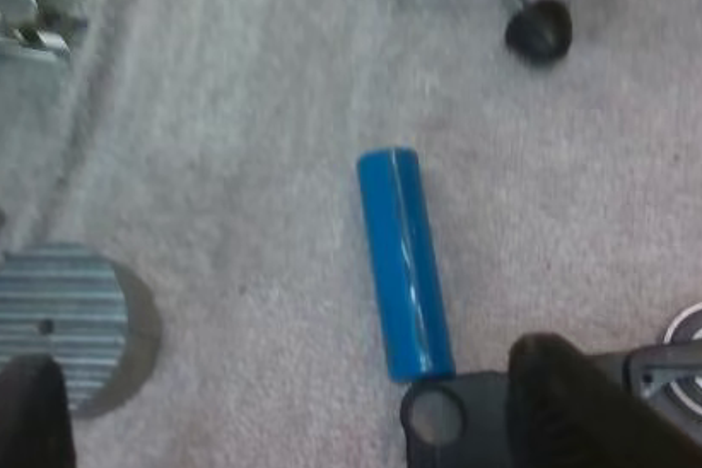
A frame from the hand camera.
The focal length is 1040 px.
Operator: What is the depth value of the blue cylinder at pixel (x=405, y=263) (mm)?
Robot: approximately 289 millimeters
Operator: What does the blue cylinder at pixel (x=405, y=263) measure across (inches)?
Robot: approximately 0.7 inches
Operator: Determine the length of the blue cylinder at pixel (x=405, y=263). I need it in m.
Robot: approximately 0.064 meters
